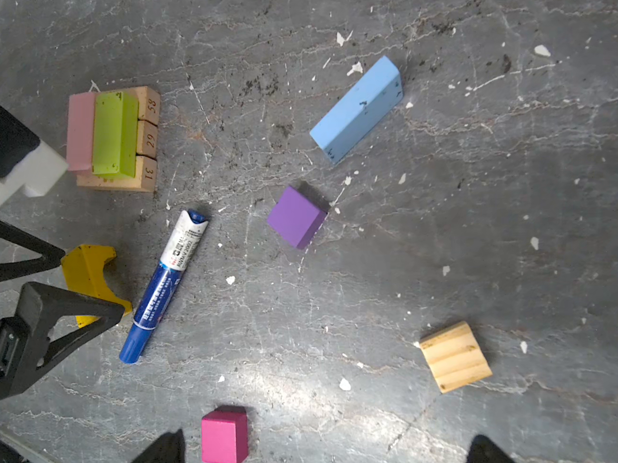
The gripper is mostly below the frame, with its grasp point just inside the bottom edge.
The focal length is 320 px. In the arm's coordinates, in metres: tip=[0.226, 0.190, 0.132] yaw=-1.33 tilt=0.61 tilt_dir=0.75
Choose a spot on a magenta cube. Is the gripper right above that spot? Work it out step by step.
Magenta cube: at (224, 436)
Where the gripper would land: (382, 359)
Gap right in the image ≈ -0.110 m
Gap up in the image ≈ -0.054 m
Image right, in the arm's axes = (cos(yaw), sin(yaw)) = (cos(-1.33), sin(-1.33)) = (0.238, -0.971)
Image up, in the arm's axes = (-sin(yaw), cos(yaw)) = (0.971, 0.238)
Move = gap right × image right + gap up × image up = -0.110 × (0.238, -0.971) + (-0.054) × (0.971, 0.238) = (-0.079, 0.094) m
New position = tip + move = (0.226, 0.190) + (-0.079, 0.094) = (0.147, 0.284) m
Length of the move = √((-0.079)² + 0.094²) = 0.123 m
Lined up (within 0.02 m)? 0.123 ≥ 0.02, so no
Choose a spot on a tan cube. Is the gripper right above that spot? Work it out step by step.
Tan cube: at (457, 356)
Where the gripper would land: (382, 359)
Gap right in the image ≈ 0.045 m
Gap up in the image ≈ 0.007 m
Image right, in the arm's axes = (cos(yaw), sin(yaw)) = (cos(-1.33), sin(-1.33)) = (0.238, -0.971)
Image up, in the arm's axes = (-sin(yaw), cos(yaw)) = (0.971, 0.238)
Move = gap right × image right + gap up × image up = 0.045 × (0.238, -0.971) + 0.007 × (0.971, 0.238) = (0.018, -0.042) m
New position = tip + move = (0.226, 0.190) + (0.018, -0.042) = (0.244, 0.148) m
Length of the move = √(0.018² + (-0.042)²) = 0.046 m
Lined up (within 0.02 m)? 0.046 ≥ 0.02, so no
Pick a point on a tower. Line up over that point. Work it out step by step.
Tower: at (113, 134)
Where the gripper would land: (382, 359)
Gap right in the image ≈ -0.201 m
Gap up in the image ≈ 0.157 m
Image right, in the arm's axes = (cos(yaw), sin(yaw)) = (cos(-1.33), sin(-1.33)) = (0.238, -0.971)
Image up, in the arm's axes = (-sin(yaw), cos(yaw)) = (0.971, 0.238)
Move = gap right × image right + gap up × image up = -0.201 × (0.238, -0.971) + 0.157 × (0.971, 0.238) = (0.105, 0.233) m
New position = tip + move = (0.226, 0.190) + (0.105, 0.233) = (0.331, 0.423) m
Length of the move = √(0.105² + 0.233²) = 0.256 m
Lined up before the move (within 0.02 m)? 0.256 ≥ 0.02, so no
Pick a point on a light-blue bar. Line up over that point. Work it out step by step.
Light-blue bar: at (358, 109)
Where the gripper would land: (382, 359)
Gap right in the image ≈ -0.008 m
Gap up in the image ≈ 0.144 m
Image right, in the arm's axes = (cos(yaw), sin(yaw)) = (cos(-1.33), sin(-1.33)) = (0.238, -0.971)
Image up, in the arm's axes = (-sin(yaw), cos(yaw)) = (0.971, 0.238)
Move = gap right × image right + gap up × image up = -0.008 × (0.238, -0.971) + 0.144 × (0.971, 0.238) = (0.138, 0.042) m
New position = tip + move = (0.226, 0.190) + (0.138, 0.042) = (0.364, 0.232) m
Length of the move = √(0.138² + 0.042²) = 0.144 m
Lined up before the move (within 0.02 m)? 0.144 ≥ 0.02, so no
